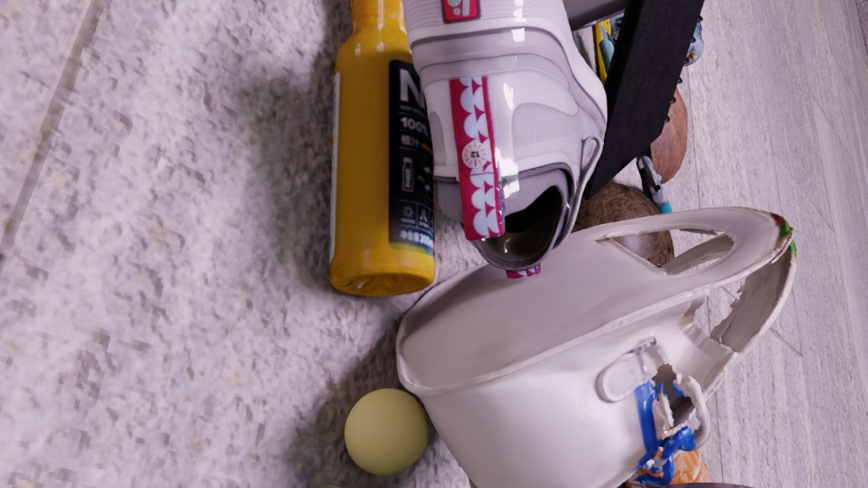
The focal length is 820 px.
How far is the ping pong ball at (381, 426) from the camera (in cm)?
39.3
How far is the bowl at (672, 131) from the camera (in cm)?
83.2
